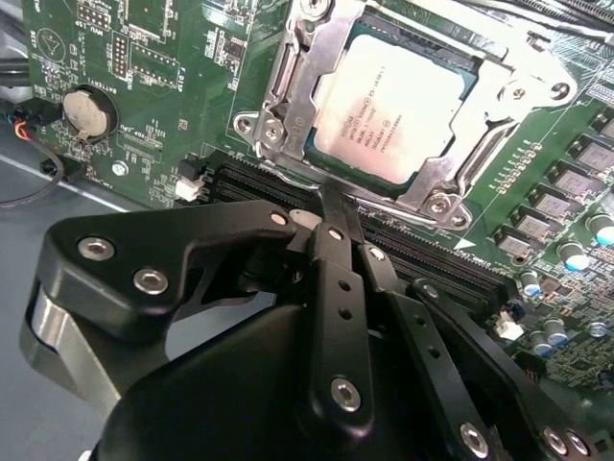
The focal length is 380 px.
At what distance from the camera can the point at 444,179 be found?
0.459ft

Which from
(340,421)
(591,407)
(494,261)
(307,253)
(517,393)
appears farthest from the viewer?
(591,407)

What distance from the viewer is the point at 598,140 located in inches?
4.90

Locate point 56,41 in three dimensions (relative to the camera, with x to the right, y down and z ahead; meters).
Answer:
(-0.100, -0.075, 0.151)

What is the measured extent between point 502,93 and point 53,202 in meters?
0.192

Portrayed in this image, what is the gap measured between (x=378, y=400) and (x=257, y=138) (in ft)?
0.348

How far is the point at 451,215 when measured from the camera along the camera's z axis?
153 mm

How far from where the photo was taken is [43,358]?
0.078 metres

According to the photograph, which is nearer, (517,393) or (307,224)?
(517,393)

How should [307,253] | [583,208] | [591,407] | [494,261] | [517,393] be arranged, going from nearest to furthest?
[517,393]
[307,253]
[583,208]
[494,261]
[591,407]

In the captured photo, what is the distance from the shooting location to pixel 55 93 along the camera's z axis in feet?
0.542

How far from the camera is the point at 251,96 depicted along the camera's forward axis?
0.478ft

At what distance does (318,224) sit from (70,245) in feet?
0.242

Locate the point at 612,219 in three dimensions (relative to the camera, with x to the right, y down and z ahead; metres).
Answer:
(0.112, -0.003, 0.137)

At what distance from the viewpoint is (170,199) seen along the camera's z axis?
0.606 ft

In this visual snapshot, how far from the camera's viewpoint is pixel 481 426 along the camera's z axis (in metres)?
0.070

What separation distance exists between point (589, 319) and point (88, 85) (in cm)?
24.0

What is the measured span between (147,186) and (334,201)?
0.095 meters

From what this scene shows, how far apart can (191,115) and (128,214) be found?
0.274 feet

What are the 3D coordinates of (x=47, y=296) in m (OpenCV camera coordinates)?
(-0.048, 0.013, 0.071)

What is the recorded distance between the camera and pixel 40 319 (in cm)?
7.4

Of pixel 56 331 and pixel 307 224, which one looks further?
pixel 307 224

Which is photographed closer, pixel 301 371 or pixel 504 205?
pixel 301 371
